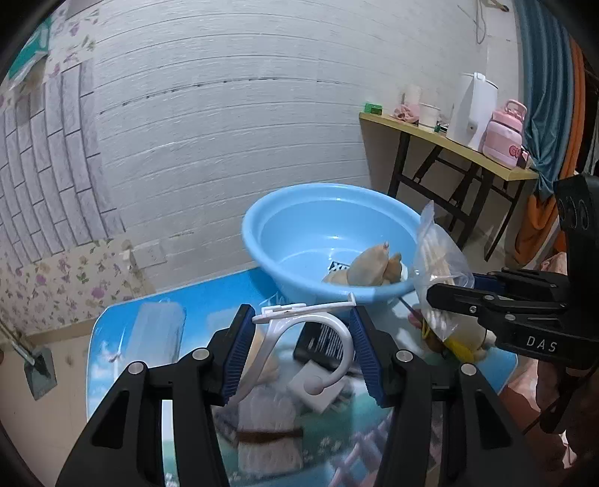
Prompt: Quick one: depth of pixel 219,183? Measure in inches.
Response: 26.8

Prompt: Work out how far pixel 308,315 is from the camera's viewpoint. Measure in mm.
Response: 114

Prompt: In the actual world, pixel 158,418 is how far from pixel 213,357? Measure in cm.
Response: 3.4

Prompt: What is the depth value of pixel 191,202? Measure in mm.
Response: 669

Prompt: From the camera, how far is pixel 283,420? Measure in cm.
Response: 15.1

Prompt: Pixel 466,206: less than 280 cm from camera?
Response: yes

